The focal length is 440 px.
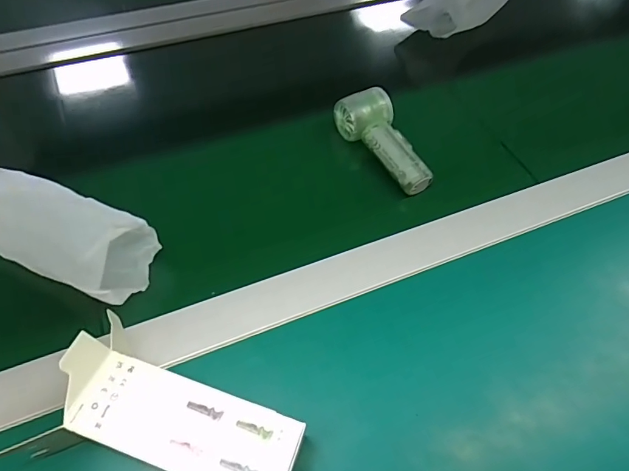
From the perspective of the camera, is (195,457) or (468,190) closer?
(195,457)

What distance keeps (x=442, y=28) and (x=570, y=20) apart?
513 millimetres

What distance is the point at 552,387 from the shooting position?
0.311 meters

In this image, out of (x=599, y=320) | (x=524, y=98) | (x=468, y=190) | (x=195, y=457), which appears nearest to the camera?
(x=195, y=457)

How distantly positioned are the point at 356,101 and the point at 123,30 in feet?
1.250

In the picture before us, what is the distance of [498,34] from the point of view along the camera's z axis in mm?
1033

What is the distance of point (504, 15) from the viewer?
99.7 cm

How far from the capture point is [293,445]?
23.6 centimetres

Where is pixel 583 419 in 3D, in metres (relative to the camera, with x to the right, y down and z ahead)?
(0.181, 0.124, 0.297)

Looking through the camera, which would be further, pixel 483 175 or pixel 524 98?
pixel 524 98

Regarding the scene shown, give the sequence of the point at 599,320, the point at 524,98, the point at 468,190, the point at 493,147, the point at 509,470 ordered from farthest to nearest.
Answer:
the point at 524,98
the point at 468,190
the point at 493,147
the point at 599,320
the point at 509,470

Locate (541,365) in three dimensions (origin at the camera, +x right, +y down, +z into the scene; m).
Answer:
(0.168, 0.096, 0.326)

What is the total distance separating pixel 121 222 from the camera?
31.7cm

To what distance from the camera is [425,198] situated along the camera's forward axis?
0.553 meters

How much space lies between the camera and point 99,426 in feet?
0.784

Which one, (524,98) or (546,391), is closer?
(546,391)

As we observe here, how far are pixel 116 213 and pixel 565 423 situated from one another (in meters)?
0.341

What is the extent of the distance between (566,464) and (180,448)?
0.233 m

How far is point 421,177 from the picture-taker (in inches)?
15.27

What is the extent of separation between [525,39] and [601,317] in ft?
2.710

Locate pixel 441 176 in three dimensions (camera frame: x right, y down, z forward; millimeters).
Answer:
(153, -71, 530)

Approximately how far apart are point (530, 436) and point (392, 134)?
10.43 inches

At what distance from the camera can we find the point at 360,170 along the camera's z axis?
0.457 meters
